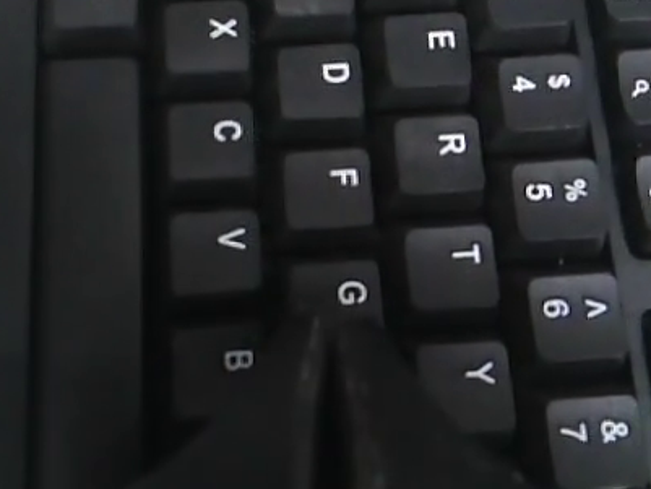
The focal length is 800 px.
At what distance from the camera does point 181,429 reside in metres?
0.12

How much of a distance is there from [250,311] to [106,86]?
0.149 ft

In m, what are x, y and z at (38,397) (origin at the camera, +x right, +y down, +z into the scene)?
(-0.045, 0.024, 0.127)

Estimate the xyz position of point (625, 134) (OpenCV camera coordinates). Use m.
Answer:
(0.051, -0.019, 0.136)

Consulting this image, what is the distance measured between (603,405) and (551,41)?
0.06m

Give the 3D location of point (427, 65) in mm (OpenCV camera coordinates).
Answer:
(18, -31, 136)

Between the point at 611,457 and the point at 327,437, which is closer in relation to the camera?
the point at 327,437

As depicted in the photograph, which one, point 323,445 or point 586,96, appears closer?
point 323,445

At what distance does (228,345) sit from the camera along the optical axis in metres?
0.13

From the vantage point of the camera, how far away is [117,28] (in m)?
0.14

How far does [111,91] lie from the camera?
0.13 metres

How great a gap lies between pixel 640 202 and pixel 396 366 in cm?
5.9

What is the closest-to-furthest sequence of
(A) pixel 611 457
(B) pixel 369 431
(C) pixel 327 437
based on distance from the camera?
1. (B) pixel 369 431
2. (C) pixel 327 437
3. (A) pixel 611 457

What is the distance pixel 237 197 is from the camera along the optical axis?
132mm

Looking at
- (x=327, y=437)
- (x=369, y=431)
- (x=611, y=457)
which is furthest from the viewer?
(x=611, y=457)

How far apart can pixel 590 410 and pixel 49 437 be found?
83 mm

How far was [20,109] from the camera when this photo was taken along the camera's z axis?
0.14m

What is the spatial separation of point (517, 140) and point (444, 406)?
0.150 ft

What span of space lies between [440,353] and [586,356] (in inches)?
0.90

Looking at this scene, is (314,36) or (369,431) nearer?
(369,431)

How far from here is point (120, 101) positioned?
5.27 inches

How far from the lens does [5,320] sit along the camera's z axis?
13.0 cm

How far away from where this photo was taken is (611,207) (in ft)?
0.44
